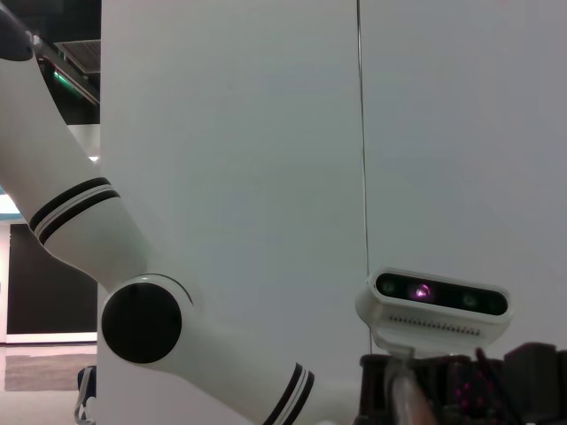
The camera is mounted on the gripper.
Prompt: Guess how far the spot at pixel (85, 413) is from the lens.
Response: About 1.073 m from the camera.

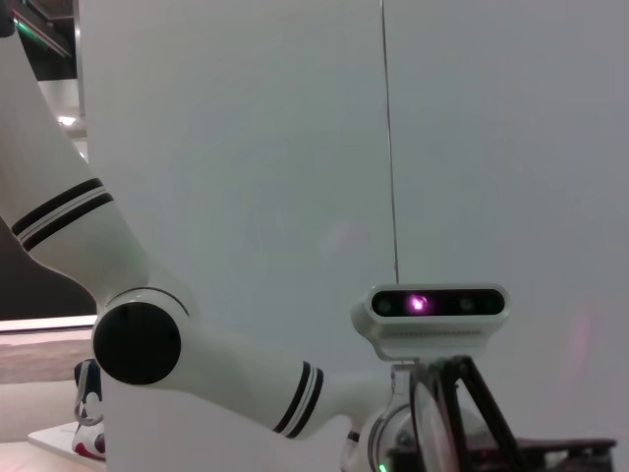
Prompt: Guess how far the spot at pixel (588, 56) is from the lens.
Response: About 0.722 m from the camera.

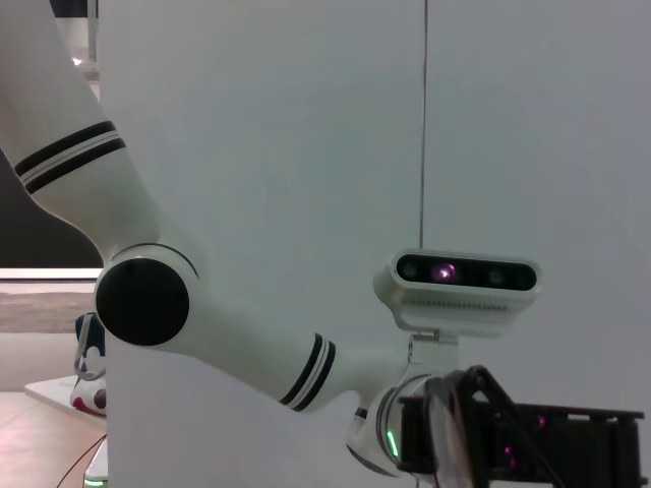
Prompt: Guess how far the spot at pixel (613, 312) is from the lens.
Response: About 0.718 m from the camera.

